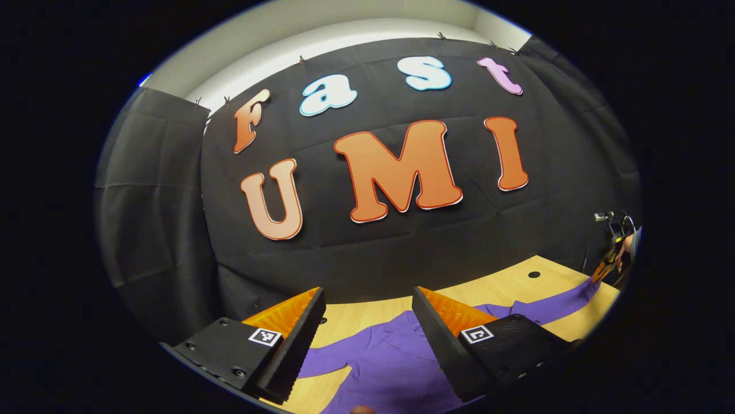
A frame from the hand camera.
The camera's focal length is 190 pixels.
The front-to-back separation from pixel column 370, row 121 back to pixel column 258, row 184 is 4.1 in.
The front-to-back separation from pixel column 327, row 79 back to pixel column 219, row 172 is 4.8 in.
Pixel column 407, row 207 lies at roughly 23.7 in from the camera.
Seen from the camera, pixel column 347, row 193 lies at a depth of 24.5 in.
